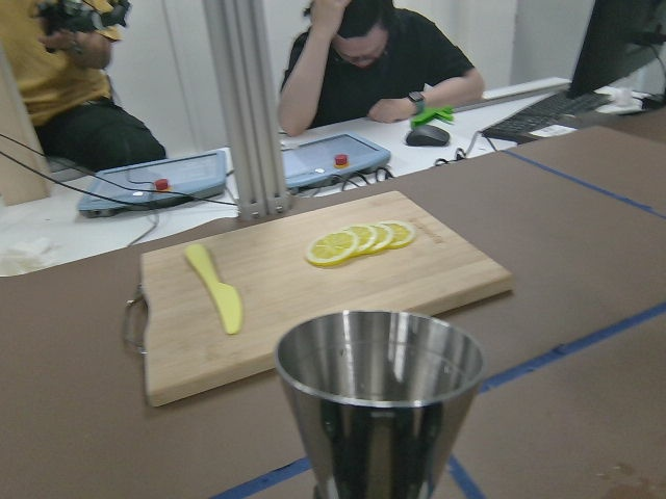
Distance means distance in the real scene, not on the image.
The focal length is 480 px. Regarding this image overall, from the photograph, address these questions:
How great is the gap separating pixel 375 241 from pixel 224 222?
0.200 metres

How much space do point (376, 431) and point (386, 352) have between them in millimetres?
41

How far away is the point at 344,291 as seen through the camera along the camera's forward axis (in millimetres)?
437

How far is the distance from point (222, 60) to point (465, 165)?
0.351 metres

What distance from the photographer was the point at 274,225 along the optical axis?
557 millimetres

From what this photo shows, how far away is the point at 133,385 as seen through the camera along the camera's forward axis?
373 millimetres

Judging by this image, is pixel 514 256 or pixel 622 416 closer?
pixel 622 416

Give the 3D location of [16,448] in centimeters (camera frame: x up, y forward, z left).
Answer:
(-13.6, 33.1, 21.9)

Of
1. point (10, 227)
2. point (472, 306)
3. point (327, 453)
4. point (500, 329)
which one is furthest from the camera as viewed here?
point (10, 227)

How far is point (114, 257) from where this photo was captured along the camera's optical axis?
0.527 metres

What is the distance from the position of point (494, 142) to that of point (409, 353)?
27.11 inches

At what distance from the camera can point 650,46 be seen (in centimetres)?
83.2

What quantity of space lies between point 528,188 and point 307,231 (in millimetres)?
287

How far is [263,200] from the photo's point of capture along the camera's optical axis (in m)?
0.614

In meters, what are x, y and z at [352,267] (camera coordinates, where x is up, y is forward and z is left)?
(-0.015, 0.469, -0.018)

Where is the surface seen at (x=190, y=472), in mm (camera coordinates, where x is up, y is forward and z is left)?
(-142, 312, 92)

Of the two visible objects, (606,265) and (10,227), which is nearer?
(606,265)

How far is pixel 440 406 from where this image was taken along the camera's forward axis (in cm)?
10.4

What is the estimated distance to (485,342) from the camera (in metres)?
0.393

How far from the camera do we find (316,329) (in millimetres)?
137

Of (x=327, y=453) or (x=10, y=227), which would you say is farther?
(x=10, y=227)

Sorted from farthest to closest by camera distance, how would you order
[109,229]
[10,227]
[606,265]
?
1. [10,227]
2. [109,229]
3. [606,265]

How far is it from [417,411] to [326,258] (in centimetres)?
37.6
